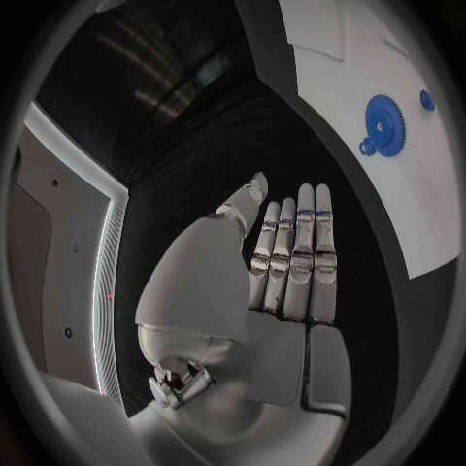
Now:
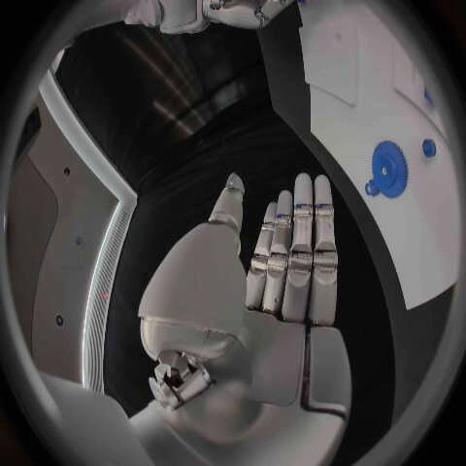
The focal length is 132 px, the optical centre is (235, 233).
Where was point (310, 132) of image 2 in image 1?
[297, 95]
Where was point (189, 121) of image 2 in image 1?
[173, 103]
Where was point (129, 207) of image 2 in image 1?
[121, 203]
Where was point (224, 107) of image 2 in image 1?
[208, 83]
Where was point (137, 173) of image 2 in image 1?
[125, 167]
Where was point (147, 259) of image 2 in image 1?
[145, 251]
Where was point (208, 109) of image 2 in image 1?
[191, 87]
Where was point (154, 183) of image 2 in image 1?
[144, 173]
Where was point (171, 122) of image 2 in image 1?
[154, 108]
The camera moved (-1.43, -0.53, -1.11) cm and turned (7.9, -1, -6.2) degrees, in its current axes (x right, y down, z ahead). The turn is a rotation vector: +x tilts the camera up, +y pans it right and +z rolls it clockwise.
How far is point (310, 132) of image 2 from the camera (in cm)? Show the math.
Same point in image 1: (297, 95)
Lens distortion: too large to triangulate
Depth by eye ≈ 31.7 cm
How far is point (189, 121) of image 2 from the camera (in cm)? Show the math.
Same point in image 1: (173, 103)
Lens distortion: too large to triangulate
Depth by eye ≈ 108.5 cm
